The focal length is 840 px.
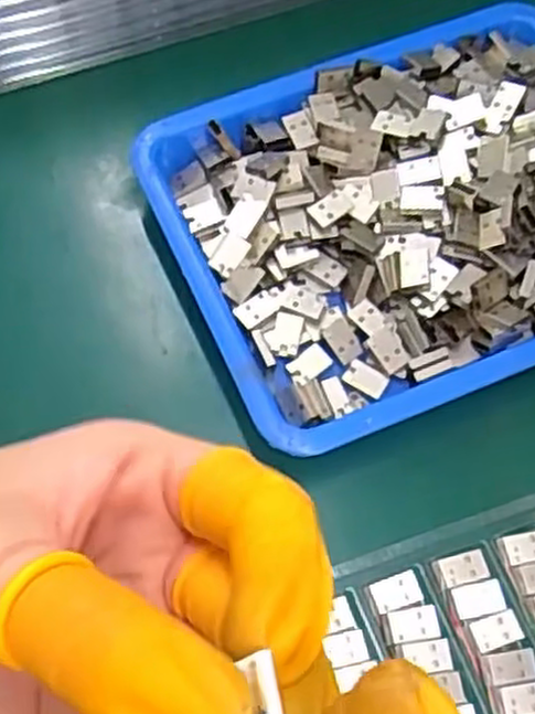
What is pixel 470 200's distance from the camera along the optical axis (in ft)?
1.22

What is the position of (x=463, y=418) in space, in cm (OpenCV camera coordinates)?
(7.8, 2.5, 34.2)

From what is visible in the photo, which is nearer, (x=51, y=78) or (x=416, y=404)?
(x=416, y=404)

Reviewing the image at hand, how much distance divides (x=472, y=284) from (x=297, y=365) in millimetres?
80

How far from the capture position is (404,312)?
365 millimetres

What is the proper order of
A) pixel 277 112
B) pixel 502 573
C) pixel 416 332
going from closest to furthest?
pixel 502 573
pixel 416 332
pixel 277 112

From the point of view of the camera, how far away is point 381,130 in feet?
1.27

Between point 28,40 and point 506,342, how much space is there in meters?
0.27

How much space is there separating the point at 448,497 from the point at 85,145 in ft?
0.79

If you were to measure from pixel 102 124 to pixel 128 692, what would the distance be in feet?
1.17

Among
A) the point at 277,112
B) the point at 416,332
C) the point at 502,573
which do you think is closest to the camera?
the point at 502,573

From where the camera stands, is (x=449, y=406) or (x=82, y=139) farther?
(x=82, y=139)

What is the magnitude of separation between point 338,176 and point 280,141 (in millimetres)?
33

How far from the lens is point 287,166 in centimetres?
38.8

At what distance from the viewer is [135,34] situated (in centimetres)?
43.8

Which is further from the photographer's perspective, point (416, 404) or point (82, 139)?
point (82, 139)

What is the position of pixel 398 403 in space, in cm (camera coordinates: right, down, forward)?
(5.2, 1.9, 34.0)

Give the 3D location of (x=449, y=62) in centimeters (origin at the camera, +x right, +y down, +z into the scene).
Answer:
(8.4, -13.6, 41.1)

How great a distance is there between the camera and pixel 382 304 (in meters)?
0.37

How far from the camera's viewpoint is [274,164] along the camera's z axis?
387 mm

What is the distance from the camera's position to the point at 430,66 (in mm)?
407

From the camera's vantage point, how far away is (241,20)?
0.45 meters

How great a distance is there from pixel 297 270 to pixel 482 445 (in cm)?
10.9
